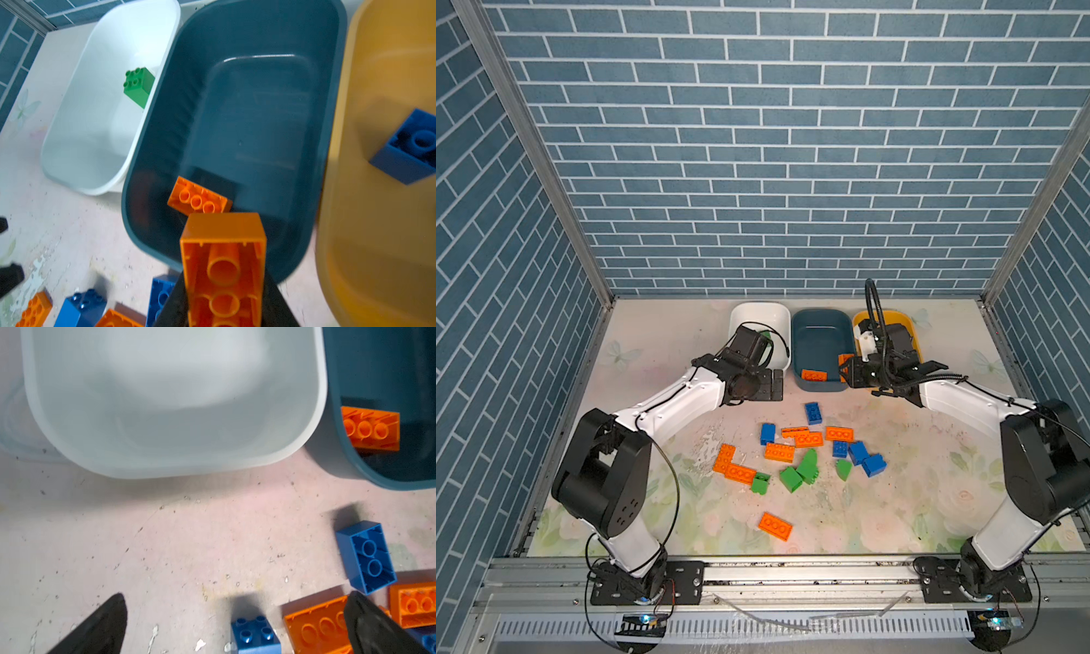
Q: How far is it from the fingertips to the white tub at pixel column 165, row 393 (inches)?
A: ~6.1 in
